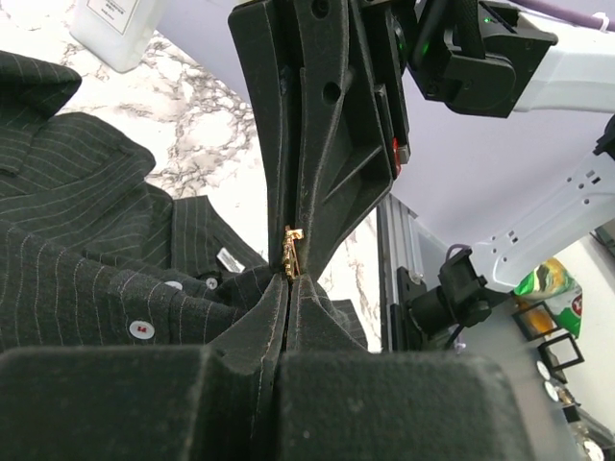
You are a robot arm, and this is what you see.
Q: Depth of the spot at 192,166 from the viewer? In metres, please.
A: approx. 0.465 metres
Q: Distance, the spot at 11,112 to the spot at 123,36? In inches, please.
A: approx. 7.5 inches
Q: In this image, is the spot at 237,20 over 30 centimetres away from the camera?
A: nope
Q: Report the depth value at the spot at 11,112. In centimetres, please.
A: approx. 30.5 centimetres
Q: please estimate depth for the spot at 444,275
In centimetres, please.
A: approx. 54.7 centimetres
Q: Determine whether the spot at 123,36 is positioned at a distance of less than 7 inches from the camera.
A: nope
